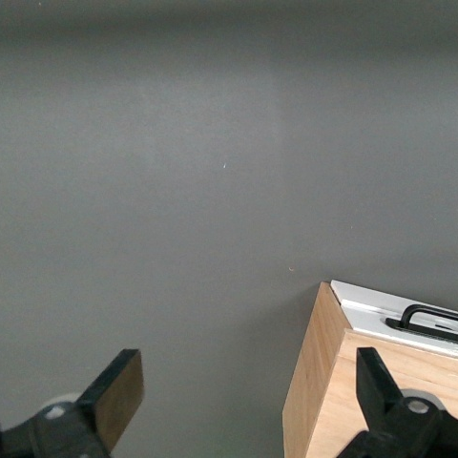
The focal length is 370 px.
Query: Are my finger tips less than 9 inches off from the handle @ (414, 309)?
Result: No.
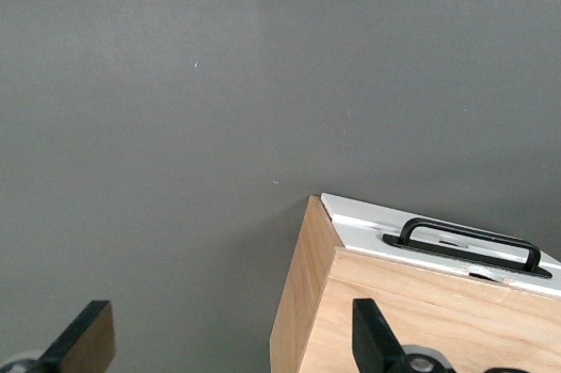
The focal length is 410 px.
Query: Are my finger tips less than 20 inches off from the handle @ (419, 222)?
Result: Yes.
